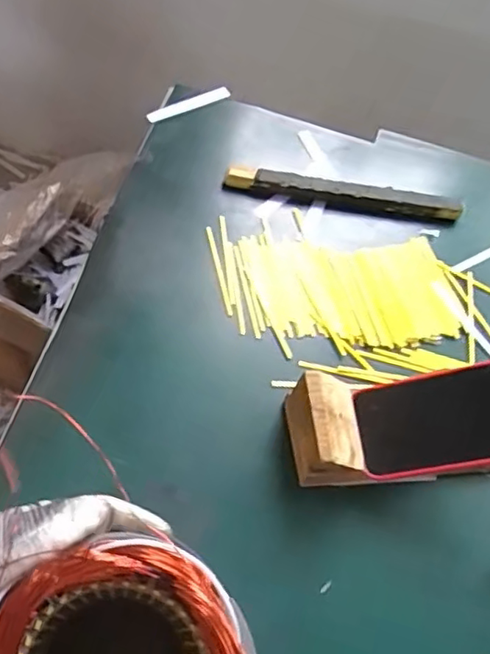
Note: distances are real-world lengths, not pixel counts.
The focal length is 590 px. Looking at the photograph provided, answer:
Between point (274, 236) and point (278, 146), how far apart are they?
5.69 inches

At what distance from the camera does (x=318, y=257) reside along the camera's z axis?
0.636m

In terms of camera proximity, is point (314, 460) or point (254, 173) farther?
point (254, 173)

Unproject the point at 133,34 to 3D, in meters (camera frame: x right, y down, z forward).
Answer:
(-0.263, -0.675, 1.360)

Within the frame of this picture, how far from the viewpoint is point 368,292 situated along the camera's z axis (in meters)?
0.627

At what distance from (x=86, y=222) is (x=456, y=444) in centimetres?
92.0

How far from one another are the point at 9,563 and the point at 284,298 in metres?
0.390

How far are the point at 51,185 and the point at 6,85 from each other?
2.006 ft

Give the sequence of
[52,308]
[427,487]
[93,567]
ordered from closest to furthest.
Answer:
[93,567] < [427,487] < [52,308]

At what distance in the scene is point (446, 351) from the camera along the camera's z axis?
0.622 m

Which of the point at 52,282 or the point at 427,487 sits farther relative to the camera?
the point at 52,282

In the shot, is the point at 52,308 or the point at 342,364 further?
the point at 52,308

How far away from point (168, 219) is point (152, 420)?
0.226m

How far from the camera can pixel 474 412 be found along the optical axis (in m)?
0.494

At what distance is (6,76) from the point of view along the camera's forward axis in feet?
4.639

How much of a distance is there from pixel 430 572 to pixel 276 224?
372mm

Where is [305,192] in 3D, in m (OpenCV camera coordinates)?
(0.064, -0.150, 0.675)

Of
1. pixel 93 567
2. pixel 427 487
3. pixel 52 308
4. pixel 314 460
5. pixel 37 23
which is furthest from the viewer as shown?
pixel 37 23

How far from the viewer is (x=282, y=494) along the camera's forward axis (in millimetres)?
524

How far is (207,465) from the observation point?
53.6cm

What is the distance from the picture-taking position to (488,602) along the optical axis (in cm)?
50.5

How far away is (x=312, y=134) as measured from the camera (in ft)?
2.429

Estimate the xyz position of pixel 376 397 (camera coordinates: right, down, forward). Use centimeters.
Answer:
(11.2, 6.2, 52.9)
